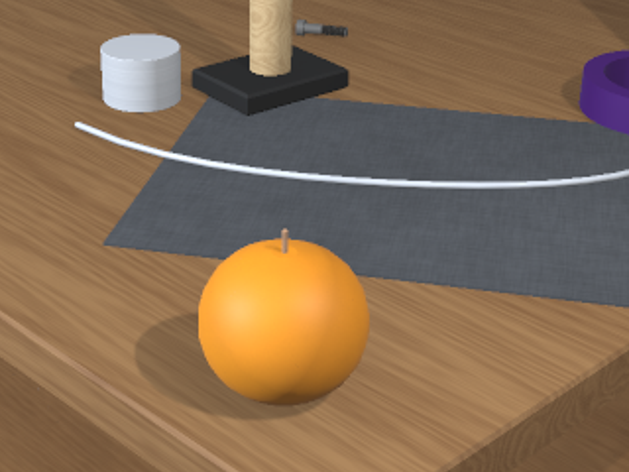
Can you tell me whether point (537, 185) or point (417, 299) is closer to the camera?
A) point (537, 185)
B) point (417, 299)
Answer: B
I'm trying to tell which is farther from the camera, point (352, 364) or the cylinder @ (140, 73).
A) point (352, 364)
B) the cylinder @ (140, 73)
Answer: B
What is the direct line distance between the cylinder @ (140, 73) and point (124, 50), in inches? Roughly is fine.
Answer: 1 in.
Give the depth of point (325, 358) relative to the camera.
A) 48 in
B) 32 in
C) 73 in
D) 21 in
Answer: D
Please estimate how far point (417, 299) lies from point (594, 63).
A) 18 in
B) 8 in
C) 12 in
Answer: C
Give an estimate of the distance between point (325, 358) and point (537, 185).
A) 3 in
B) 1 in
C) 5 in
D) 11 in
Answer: D
